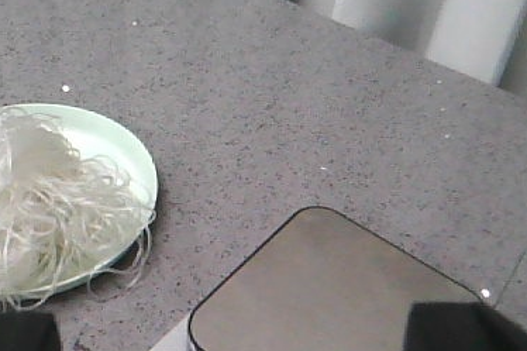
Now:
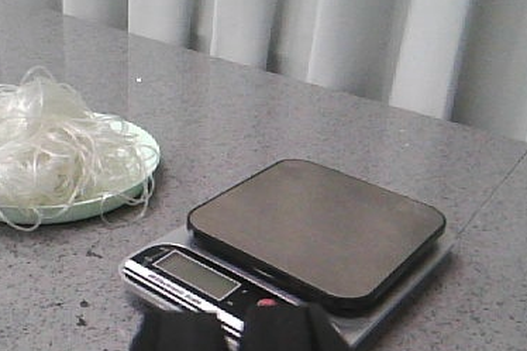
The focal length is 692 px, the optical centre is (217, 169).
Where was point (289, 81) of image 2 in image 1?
[312, 18]
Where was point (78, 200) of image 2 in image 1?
[62, 279]
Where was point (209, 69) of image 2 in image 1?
[217, 0]
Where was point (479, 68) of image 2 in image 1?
out of view
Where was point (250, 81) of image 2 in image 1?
[265, 20]
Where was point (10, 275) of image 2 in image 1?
out of view
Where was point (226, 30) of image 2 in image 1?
out of view
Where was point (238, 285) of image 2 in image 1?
out of view
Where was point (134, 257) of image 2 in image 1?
out of view
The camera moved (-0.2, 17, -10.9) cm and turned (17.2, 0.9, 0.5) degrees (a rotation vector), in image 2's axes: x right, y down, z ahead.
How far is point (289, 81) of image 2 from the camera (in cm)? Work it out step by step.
In image 1: (312, 18)
Lens distortion: small
Without the rotation = (312, 18) rotated by (-17.2, -0.9, -0.5) degrees = (299, 228)
Disparity in y = 228 - 81 = 147 px
Pixels from centre = 228 - 169 = 59 px
Depth = (focal length · move down - pixels from centre · move ahead) / disparity = (692 · 17 - 59 · (-10.9)) / 147 = (11764 - (-643.1)) / 147 = 12407.1 / 147 = 84.4 cm
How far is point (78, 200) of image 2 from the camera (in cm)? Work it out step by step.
In image 1: (62, 279)
Lens distortion: small
Without the rotation = (62, 279) rotated by (-17.2, -0.9, -0.5) degrees = (36, 513)
Disparity in y = 513 - 200 = 313 px
Pixels from centre = 513 - 169 = 344 px
Depth = (focal length · move down - pixels from centre · move ahead) / disparity = (692 · 17 - 344 · (-10.9)) / 313 = (11764 - (-3749.6)) / 313 = 15513.6 / 313 = 49.6 cm
